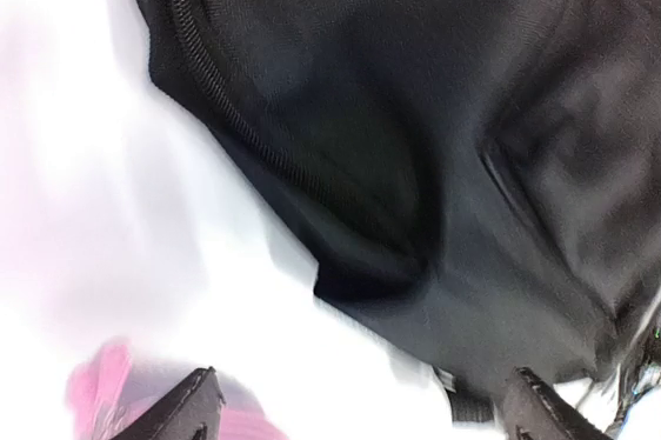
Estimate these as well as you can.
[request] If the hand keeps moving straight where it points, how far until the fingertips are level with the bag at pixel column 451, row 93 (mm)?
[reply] 70
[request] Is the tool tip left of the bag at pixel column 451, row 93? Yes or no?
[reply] yes
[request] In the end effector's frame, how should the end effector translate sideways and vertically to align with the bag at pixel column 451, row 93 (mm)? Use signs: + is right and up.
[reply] [28, 59]
